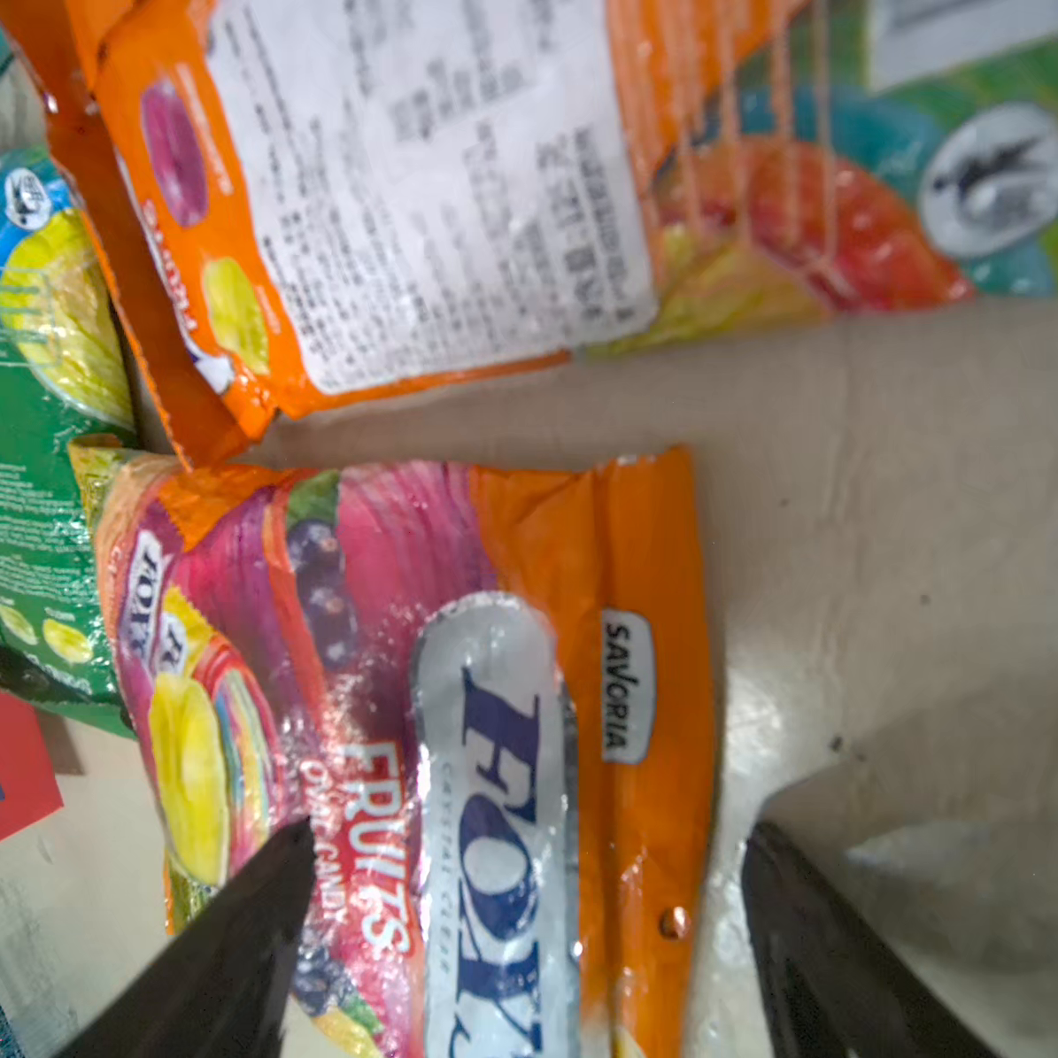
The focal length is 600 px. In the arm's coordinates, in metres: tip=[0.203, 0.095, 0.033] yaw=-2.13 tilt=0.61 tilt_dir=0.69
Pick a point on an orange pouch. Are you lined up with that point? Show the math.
Orange pouch: pixel (415, 647)
Spot straight below the gripper: (520, 866)
Offset right in the image ≈ -0.020 m
Offset up in the image ≈ 0.030 m
Image right, in the arm's axes = (cos(yaw), sin(yaw)) = (cos(-2.13), sin(-2.13)) = (-0.531, -0.848)
Image up, in the arm's axes = (-sin(yaw), cos(yaw)) = (0.848, -0.531)
Move = offset right × image right + offset up × image up = -0.020 × (-0.531, -0.848) + 0.030 × (0.848, -0.531) = (0.036, 0.001) m
Goal = tip + move = (0.203, 0.095) + (0.036, 0.001) = (0.239, 0.096) m
Length of the move = √(0.036² + 0.001²) = 0.036 m
Lined up (within 0.02 m)? 0.036 ≥ 0.02, so no
